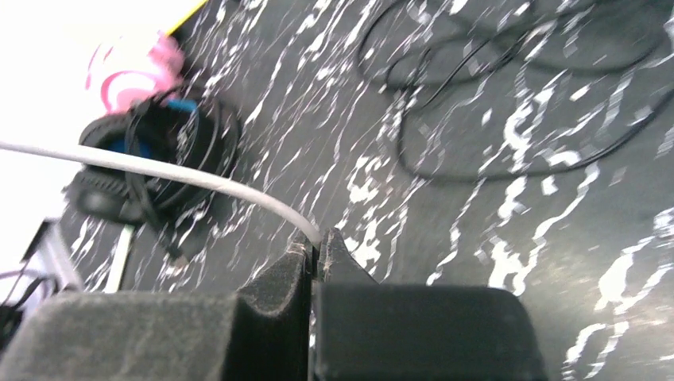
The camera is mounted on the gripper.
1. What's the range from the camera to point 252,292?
3.1 in.
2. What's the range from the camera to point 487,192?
9.6 in.
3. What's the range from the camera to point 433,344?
1.2 in.
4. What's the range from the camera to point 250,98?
17.0 in.
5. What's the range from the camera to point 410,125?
11.6 in.
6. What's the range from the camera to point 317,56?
15.2 in.
